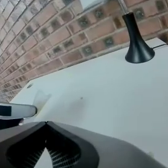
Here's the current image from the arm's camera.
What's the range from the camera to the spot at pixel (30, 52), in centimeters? Maybe 47.9 cm.
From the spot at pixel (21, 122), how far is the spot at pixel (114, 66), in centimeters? I'd say 32.0 cm.
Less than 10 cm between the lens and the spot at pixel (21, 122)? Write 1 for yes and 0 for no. 0
